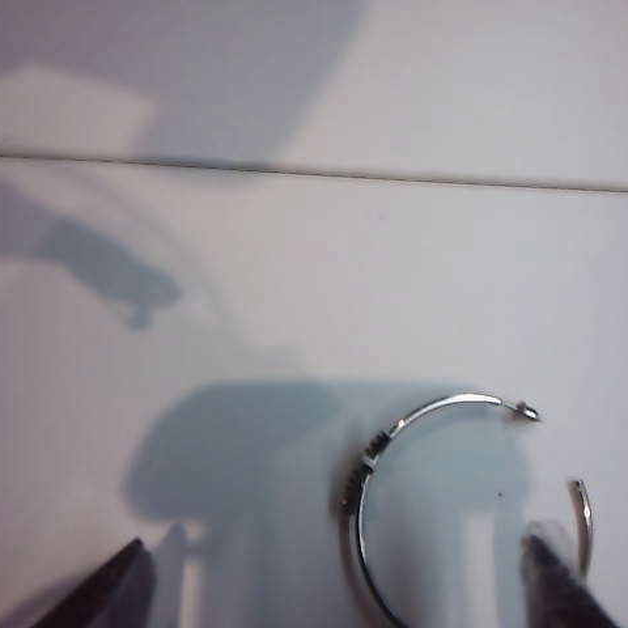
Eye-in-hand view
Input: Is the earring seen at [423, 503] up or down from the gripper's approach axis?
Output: down
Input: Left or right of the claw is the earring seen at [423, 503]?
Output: right
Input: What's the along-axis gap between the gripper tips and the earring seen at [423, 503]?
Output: 1.1 inches
